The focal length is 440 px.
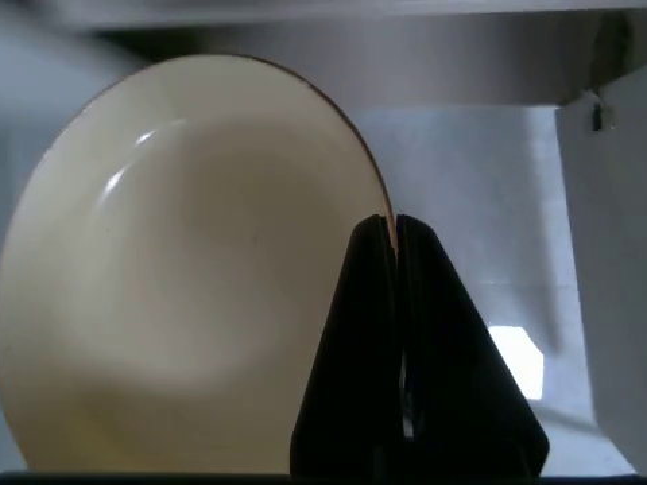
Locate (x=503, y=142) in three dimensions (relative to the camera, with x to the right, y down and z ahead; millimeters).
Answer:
(257, -144, 607)

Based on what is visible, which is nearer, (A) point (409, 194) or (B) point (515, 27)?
(B) point (515, 27)

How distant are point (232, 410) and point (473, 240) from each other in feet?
1.778

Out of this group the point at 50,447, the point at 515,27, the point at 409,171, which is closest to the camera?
the point at 50,447

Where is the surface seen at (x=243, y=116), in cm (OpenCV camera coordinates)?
(-2.9, -4.7, 16.5)

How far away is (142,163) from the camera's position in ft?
0.580

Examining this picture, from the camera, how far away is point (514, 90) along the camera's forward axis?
477mm

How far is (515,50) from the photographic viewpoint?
46.9 centimetres

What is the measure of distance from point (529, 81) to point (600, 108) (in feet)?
0.457

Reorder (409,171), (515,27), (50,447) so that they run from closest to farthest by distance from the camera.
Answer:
1. (50,447)
2. (515,27)
3. (409,171)

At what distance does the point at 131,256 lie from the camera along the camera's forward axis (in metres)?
0.176

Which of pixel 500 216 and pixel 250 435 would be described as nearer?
pixel 250 435

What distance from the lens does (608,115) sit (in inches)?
13.29

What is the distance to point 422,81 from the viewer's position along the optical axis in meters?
0.497

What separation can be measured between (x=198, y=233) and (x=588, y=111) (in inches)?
14.43

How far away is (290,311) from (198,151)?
2.81 inches

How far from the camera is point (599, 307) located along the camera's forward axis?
0.423 m

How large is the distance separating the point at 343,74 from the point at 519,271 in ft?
1.228

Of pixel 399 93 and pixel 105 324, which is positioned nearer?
pixel 105 324

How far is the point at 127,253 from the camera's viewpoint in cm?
17.6

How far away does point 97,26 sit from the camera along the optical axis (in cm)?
27.5

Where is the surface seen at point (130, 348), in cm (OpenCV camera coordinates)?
(-7.1, 3.9, 16.9)

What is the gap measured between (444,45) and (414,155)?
0.582ft
